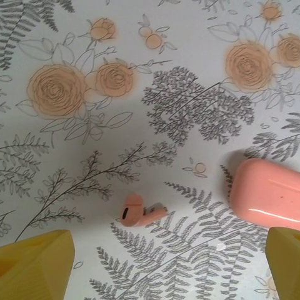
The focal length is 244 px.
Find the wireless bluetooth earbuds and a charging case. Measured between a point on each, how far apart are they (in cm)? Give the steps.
Wireless bluetooth earbuds: at (138, 212), depth ~ 16.3 cm
Charging case: at (272, 199), depth ~ 16.1 cm
Offset in the image plane ~ 9.0 cm
Depth offset = 16.3 - 16.1 = 0.2 cm
Straight-line distance = sqrt(offset in the image plane**2 + depth offset**2) = sqrt(9.0**2 + 0.2**2) = 9.0 cm
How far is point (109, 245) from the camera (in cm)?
16.5
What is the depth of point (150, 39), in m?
0.186
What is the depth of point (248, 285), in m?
0.173
